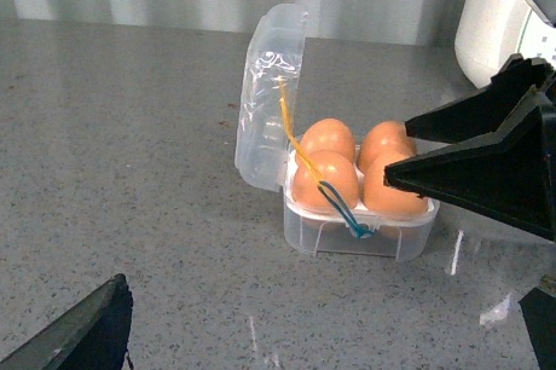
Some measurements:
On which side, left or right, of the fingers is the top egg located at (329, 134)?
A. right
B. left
A
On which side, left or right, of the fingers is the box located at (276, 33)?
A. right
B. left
B
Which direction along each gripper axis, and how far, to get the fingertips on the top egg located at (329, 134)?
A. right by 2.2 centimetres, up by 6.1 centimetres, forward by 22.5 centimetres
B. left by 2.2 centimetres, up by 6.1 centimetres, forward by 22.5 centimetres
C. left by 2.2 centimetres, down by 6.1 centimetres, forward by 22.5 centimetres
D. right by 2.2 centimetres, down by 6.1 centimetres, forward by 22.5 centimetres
D
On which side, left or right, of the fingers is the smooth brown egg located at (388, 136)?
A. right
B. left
A
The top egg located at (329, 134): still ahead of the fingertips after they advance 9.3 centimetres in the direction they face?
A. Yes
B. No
A
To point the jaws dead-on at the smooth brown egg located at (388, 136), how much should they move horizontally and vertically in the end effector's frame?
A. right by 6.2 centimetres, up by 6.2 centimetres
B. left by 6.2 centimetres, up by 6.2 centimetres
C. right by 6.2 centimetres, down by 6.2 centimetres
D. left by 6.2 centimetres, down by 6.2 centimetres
C
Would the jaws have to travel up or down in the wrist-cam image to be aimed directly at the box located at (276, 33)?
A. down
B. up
B
